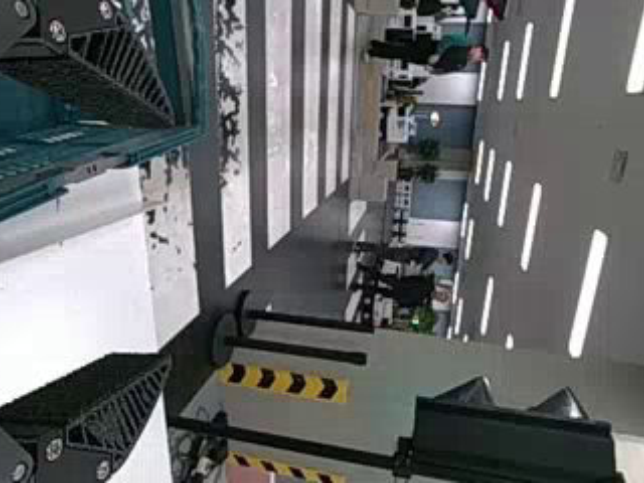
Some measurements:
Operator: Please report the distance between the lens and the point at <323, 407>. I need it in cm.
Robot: The camera is 256 centimetres from the point at <323, 407>.
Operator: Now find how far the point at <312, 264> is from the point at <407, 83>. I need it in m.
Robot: roughly 6.17 metres
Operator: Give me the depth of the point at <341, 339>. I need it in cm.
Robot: It's about 316 centimetres away.
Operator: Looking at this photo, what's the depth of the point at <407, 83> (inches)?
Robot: 367 inches, roughly.
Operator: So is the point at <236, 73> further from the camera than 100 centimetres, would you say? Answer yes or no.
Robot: Yes.
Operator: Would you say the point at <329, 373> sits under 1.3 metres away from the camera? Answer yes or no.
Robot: No.
